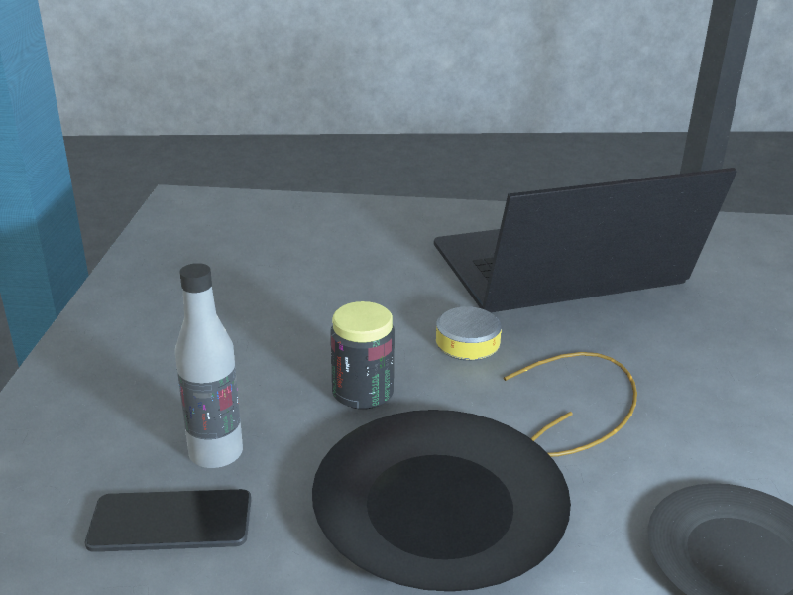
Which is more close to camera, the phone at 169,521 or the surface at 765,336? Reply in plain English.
The nearer one is the phone at 169,521.
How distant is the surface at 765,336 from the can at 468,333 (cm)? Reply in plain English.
Best guess: 42 cm.
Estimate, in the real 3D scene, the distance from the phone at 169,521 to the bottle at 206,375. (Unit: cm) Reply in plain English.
approx 15 cm
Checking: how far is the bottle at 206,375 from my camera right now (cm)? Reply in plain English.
92 cm.
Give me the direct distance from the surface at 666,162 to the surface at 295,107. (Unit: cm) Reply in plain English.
~174 cm
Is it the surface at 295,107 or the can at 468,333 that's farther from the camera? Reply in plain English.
The surface at 295,107 sits farther back.
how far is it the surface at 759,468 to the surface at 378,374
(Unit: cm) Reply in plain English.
That's roughly 44 cm.
